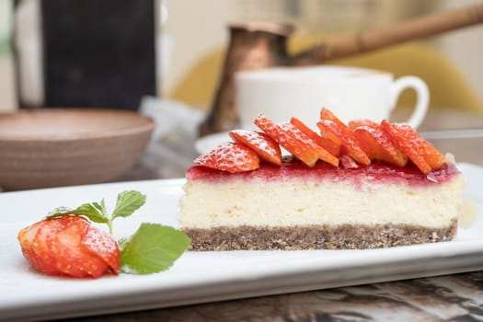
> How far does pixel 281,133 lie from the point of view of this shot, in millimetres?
455 millimetres
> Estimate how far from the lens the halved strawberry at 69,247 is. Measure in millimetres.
409 millimetres
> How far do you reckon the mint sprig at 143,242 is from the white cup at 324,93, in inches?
9.6 inches
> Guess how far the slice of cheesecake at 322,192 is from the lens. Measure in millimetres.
464 millimetres
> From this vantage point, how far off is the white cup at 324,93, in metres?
0.628 metres
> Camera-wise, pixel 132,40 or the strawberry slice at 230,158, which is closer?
the strawberry slice at 230,158
